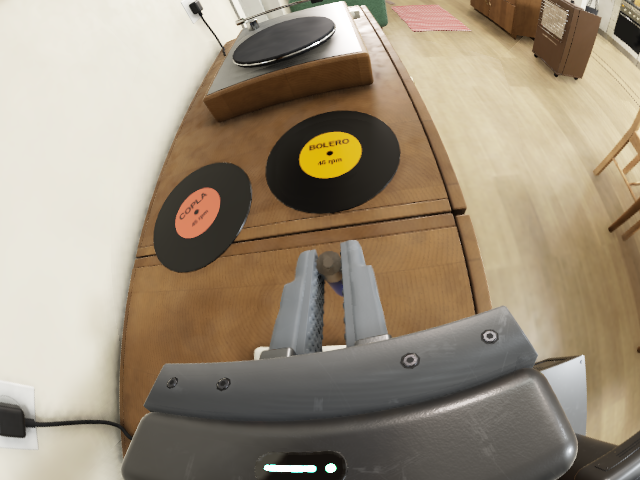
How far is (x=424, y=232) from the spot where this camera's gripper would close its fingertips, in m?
0.138

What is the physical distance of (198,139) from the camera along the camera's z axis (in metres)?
0.423

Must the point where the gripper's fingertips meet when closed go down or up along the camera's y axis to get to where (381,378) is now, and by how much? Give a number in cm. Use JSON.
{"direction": "down", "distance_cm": 2.0}

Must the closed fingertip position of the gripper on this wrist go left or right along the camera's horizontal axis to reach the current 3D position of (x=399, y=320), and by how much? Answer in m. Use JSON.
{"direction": "right", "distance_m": 0.064}

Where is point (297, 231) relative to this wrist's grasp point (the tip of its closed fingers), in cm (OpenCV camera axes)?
(-3.1, -2.1, 13.4)

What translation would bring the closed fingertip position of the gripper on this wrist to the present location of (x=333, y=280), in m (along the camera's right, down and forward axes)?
(0.000, 0.010, -0.011)

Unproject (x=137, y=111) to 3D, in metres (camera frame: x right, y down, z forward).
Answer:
(-0.335, -0.236, 0.370)

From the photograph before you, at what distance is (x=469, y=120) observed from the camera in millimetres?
1345

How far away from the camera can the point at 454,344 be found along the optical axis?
0.181ft

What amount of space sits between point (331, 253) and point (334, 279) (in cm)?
1.4

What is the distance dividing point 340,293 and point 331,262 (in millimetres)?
42

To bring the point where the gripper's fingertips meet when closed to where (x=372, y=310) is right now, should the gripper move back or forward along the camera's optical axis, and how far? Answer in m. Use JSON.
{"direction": "back", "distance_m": 0.061}

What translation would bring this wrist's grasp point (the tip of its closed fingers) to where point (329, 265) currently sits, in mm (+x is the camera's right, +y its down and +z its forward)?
(-2, 1, -18)

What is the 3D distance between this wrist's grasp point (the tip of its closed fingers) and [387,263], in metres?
0.111

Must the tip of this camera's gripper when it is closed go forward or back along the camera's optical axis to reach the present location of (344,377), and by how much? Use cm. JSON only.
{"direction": "back", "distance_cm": 9.6}

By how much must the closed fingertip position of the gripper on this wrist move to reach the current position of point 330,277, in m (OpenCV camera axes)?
(-0.002, 0.008, -0.016)

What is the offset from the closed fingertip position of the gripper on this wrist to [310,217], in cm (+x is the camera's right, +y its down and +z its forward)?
(-1.8, -3.6, 13.8)

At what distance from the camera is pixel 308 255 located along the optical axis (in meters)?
0.145

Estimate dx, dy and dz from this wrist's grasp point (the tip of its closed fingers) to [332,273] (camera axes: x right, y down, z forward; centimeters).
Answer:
(-0.1, 0.5, -1.9)
